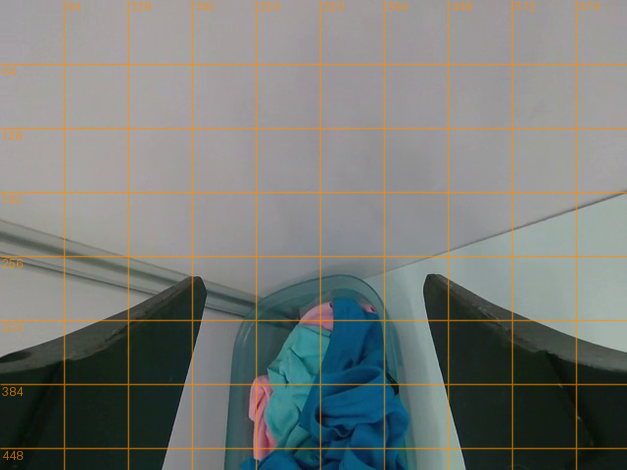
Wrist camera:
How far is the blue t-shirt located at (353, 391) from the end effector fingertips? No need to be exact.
23 cm

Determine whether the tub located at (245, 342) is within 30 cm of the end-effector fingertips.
no

